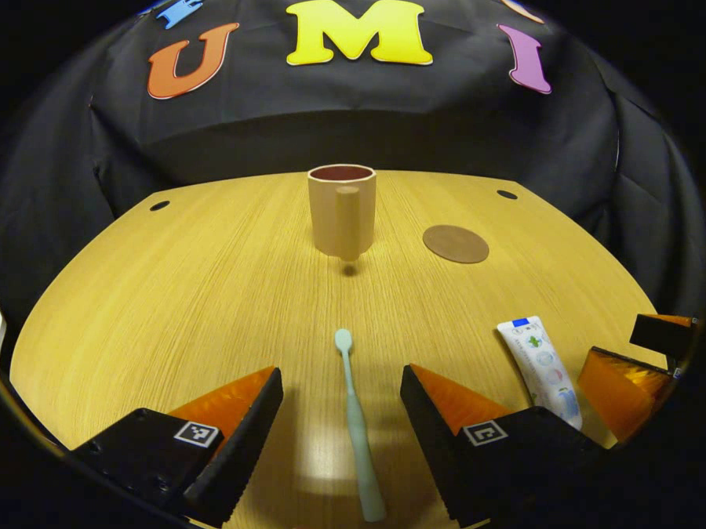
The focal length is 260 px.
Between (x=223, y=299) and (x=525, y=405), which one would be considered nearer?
(x=525, y=405)

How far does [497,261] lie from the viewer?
0.890ft

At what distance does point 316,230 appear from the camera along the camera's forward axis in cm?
26.6

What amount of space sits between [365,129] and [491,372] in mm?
552

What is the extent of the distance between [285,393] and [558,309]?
0.952 ft

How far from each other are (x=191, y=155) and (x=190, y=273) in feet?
1.481

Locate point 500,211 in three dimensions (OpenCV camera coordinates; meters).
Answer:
(0.268, -0.112, 0.391)

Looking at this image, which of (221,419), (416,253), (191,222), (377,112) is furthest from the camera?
(377,112)

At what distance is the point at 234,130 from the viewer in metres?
0.455

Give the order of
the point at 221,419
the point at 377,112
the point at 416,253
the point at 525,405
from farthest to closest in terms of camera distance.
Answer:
the point at 377,112, the point at 416,253, the point at 525,405, the point at 221,419

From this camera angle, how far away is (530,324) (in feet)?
0.572

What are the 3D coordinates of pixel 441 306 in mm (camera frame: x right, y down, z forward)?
(80, 43, 214)

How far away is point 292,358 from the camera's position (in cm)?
17.0

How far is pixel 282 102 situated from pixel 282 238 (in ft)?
1.299

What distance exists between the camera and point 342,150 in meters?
0.520

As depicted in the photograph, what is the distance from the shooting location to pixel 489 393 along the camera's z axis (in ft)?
0.466

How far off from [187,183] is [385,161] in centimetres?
51.3

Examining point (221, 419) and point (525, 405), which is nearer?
point (221, 419)

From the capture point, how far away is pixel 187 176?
0.515 meters

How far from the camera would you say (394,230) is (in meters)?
0.319

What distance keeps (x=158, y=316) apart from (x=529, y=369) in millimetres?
336

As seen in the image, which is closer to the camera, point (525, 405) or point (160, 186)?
point (525, 405)

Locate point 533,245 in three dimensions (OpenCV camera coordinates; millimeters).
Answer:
(269, -35, 305)
